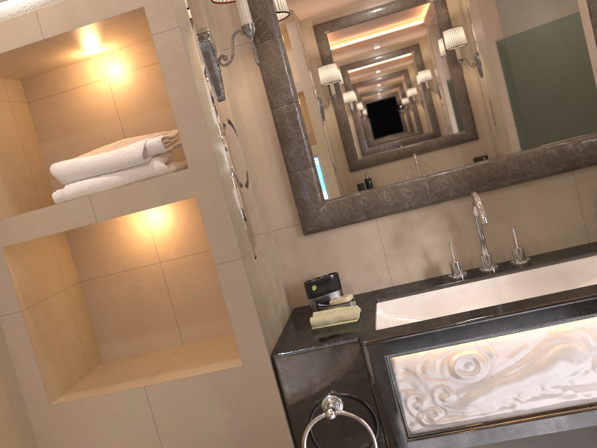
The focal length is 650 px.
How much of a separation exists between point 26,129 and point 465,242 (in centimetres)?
151

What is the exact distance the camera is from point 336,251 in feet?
7.33

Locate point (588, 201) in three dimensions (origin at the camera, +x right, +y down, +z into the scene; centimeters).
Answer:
(93, -7, 211)

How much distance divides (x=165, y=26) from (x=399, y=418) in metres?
1.20

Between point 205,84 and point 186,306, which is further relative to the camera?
point 186,306

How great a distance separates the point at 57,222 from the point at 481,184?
4.29ft

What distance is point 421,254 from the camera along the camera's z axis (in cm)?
220

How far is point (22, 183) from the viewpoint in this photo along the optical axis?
2.03 meters

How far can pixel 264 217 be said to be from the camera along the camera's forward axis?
7.14 ft

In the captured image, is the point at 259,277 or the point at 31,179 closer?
the point at 259,277

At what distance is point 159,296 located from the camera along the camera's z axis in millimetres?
2208

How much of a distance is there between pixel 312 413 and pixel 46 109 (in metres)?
1.33

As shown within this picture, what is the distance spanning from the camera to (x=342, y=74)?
6.99 feet

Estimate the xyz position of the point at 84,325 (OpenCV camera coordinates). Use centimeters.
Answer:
(-73, 35, 220)

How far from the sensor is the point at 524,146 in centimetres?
209

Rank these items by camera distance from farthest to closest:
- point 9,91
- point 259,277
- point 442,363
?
1. point 9,91
2. point 259,277
3. point 442,363

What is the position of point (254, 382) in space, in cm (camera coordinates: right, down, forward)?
(-12, 44, 181)

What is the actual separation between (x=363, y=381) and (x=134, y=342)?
0.89 m

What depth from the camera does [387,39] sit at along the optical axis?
210 centimetres

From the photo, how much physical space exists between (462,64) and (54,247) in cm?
146

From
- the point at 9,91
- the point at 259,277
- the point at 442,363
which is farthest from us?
the point at 9,91

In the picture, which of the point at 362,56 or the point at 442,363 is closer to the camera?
the point at 442,363

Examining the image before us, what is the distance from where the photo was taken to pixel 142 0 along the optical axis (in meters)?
1.70
